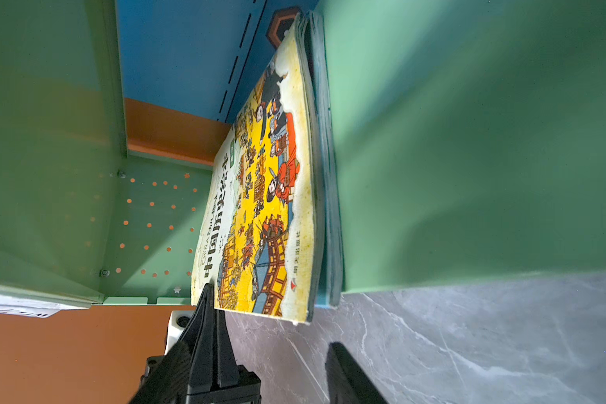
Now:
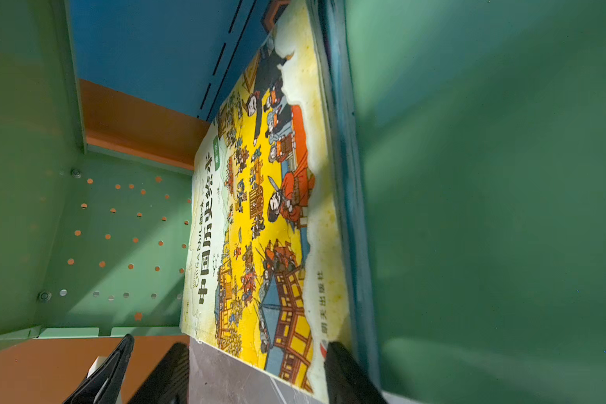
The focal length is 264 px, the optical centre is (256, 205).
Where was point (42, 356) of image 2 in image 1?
[94, 339]
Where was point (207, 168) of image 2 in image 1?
[223, 166]
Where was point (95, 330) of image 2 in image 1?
[145, 299]
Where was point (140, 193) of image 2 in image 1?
[172, 188]
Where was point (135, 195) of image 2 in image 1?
[168, 190]
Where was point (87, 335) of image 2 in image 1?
[139, 303]
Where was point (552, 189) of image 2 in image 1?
[424, 146]
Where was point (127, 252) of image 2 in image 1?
[165, 237]
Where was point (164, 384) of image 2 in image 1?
on the gripper
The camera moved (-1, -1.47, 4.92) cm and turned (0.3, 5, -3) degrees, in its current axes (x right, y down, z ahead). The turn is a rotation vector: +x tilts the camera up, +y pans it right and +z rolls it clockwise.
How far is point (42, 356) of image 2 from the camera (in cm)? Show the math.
Same point in image 1: (94, 339)
Lens distortion: small, but non-square pixels can throw off triangulation
Estimated depth ≈ 61.8 cm
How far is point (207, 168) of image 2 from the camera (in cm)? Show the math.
Same point in image 1: (223, 166)
Lens distortion: small
Corrected for the turn = (223, 166) rotated by (-0.3, -5, 3) degrees = (201, 165)
Shift in x = 201 − 207 = -6 px, too small to triangulate
Estimated depth ≈ 27.7 cm
